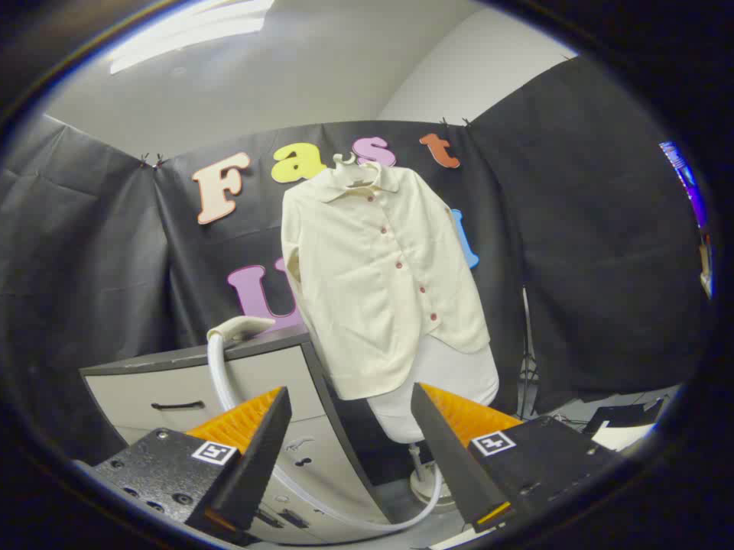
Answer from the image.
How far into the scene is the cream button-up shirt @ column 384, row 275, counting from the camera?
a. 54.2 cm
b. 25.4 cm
a
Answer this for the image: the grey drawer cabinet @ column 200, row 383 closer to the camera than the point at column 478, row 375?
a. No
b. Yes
b
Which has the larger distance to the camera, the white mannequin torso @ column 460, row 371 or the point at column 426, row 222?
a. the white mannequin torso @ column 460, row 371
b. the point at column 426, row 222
b
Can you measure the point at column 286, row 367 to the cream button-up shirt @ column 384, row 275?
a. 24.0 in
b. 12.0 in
b
